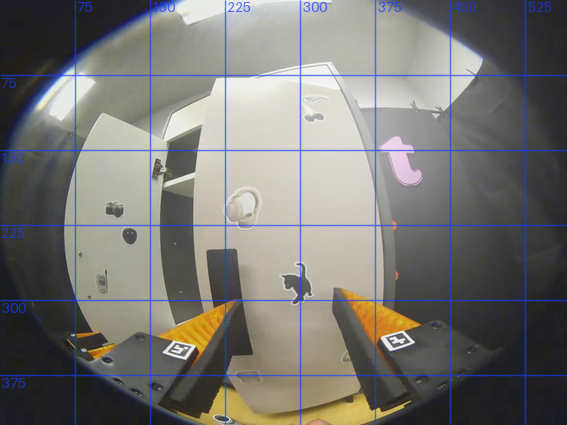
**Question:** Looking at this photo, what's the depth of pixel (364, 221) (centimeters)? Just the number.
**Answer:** 24.8

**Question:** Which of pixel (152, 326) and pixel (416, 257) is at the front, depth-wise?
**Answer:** pixel (152, 326)

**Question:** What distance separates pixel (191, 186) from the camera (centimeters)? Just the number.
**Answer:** 46.1

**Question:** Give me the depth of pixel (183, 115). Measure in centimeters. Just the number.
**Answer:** 45.5

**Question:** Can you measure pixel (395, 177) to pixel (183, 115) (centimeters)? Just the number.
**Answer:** 87.2

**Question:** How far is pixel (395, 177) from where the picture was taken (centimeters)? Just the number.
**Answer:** 73.0

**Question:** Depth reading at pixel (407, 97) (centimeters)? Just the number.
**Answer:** 110.3

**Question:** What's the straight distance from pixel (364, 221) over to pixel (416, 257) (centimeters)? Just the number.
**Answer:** 65.0

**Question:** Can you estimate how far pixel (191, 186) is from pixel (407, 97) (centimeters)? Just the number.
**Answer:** 185.5

